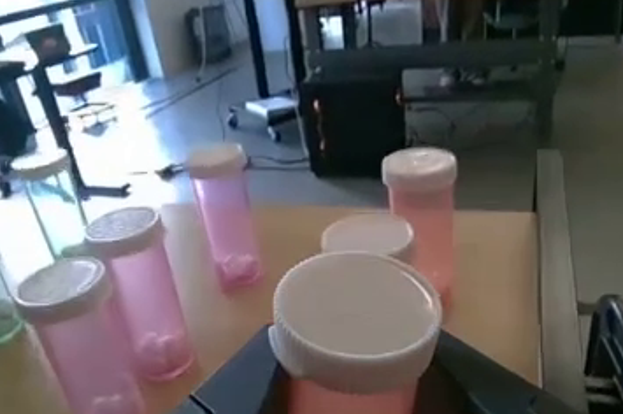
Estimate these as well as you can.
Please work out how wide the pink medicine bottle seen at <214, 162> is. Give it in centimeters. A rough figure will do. Approximately 2 centimeters.
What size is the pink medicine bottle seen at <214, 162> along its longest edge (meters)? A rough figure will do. It's about 0.07 meters long.
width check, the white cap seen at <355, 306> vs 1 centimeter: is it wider Yes.
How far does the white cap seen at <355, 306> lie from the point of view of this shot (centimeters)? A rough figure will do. Its depth is about 9 centimeters.
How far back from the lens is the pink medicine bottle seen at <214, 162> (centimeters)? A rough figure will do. Depth: 24 centimeters.
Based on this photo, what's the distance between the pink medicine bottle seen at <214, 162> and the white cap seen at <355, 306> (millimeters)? Looks like 164 millimeters.
